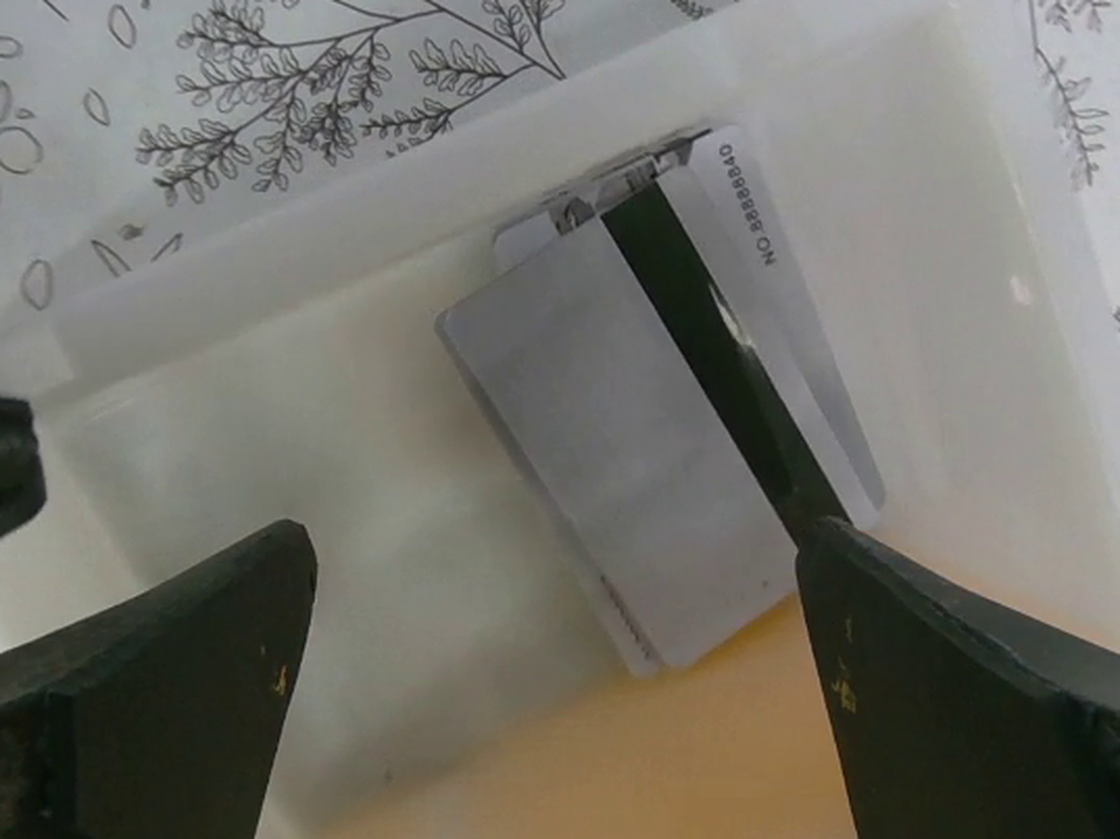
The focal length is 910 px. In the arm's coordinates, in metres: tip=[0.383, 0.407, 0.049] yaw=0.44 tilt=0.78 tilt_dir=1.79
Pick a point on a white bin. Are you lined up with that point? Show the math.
White bin: pixel (503, 779)
Going straight down, the gripper lands at: (520, 493)
Error right in the image ≈ -0.005 m
Error up in the image ≈ -0.058 m
Image right, in the arm's axes = (cos(yaw), sin(yaw)) = (cos(0.44), sin(0.44)) = (0.905, 0.426)
Image up, in the arm's axes = (-sin(yaw), cos(yaw)) = (-0.426, 0.905)
Move = error right · image right + error up · image up = -0.005 · (0.905, 0.426) + (-0.058) · (-0.426, 0.905) = (0.020, -0.055) m
Goal = tip + move = (0.383, 0.407) + (0.020, -0.055) = (0.403, 0.352) m
Distance to move = √(0.020² + (-0.055)²) = 0.059 m
Lined up (within 0.02 m)? 0.059 ≥ 0.02, so no
